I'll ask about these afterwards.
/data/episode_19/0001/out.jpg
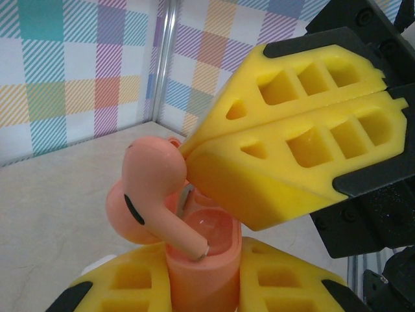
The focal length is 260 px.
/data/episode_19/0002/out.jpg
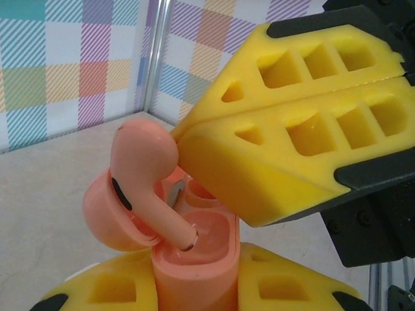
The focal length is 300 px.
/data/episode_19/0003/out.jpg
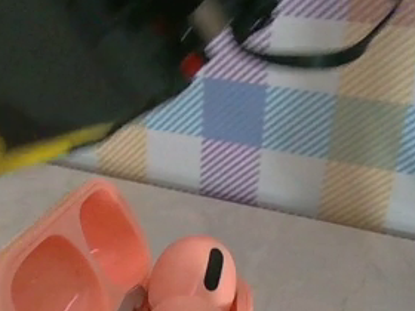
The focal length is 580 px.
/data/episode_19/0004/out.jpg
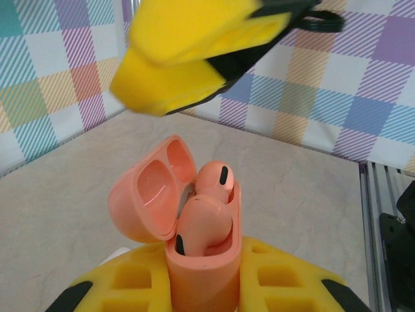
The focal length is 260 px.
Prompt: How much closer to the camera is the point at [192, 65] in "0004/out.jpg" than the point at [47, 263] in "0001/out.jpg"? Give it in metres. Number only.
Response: 0.250

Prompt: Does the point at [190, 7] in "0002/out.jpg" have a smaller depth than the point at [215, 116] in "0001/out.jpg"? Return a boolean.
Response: False

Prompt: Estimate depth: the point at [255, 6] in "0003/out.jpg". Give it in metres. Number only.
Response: 0.202

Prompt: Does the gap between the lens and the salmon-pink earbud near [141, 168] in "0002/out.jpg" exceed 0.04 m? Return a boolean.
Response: True

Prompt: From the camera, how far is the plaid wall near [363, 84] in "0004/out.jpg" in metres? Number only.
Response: 0.609

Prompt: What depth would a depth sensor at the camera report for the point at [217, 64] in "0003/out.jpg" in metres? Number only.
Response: 0.793

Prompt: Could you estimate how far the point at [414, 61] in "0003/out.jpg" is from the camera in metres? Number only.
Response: 0.702

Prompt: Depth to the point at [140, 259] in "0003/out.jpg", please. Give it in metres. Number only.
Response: 0.104

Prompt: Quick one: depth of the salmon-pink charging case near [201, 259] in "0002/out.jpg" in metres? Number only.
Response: 0.069

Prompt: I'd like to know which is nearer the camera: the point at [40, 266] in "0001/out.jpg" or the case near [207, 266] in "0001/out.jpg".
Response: case near [207, 266] in "0001/out.jpg"

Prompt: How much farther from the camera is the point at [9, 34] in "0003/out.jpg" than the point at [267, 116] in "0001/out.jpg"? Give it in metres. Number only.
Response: 0.071

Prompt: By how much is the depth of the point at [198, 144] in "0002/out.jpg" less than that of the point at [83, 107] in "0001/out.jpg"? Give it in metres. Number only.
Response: 0.612

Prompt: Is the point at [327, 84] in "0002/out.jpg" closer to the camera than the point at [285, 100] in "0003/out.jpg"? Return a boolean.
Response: True

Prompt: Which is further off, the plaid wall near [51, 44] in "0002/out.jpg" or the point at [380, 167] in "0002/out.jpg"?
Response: plaid wall near [51, 44] in "0002/out.jpg"

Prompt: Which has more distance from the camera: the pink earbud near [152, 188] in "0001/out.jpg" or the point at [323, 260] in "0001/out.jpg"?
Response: point at [323, 260] in "0001/out.jpg"

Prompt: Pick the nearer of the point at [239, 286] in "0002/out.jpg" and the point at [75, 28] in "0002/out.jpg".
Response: point at [239, 286] in "0002/out.jpg"

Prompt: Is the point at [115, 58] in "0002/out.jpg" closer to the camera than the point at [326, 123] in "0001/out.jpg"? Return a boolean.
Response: False

